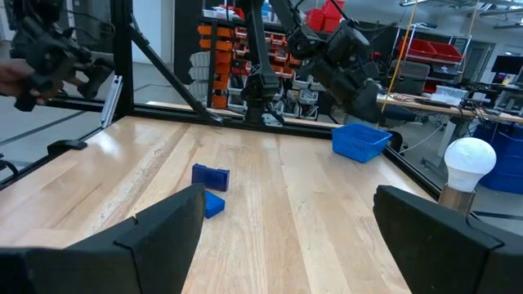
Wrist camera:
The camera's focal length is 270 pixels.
The lateral shift required before the jaws line up with the small block near [213, 176] is 9.2 cm left.
In the gripper's forward direction, the gap from the tips to the small block near [213, 176] measures 29.7 cm.
